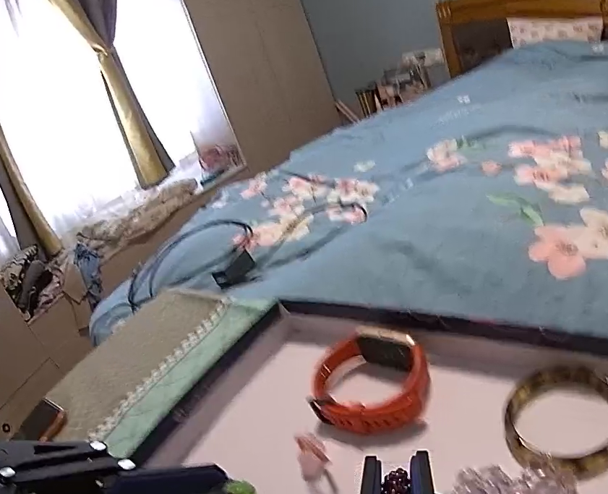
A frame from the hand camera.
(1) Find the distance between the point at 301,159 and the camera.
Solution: Around 1265 mm
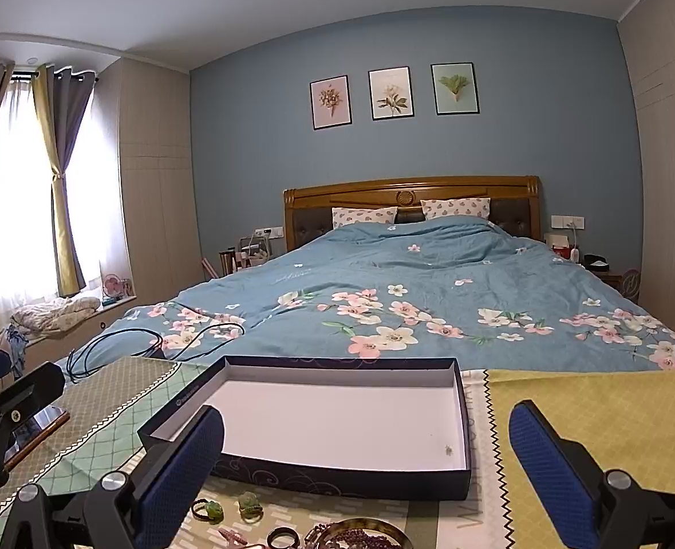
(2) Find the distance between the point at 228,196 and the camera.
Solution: Around 2839 mm
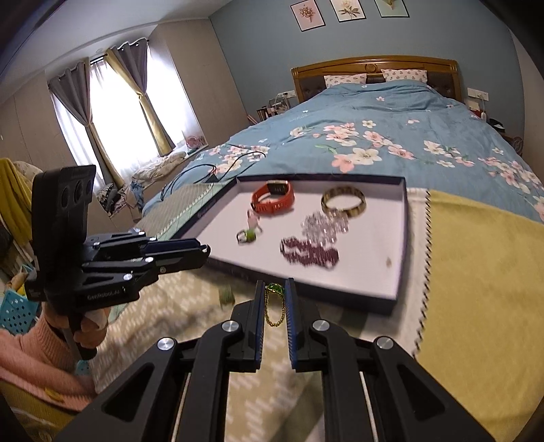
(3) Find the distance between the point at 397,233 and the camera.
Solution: Around 209 mm
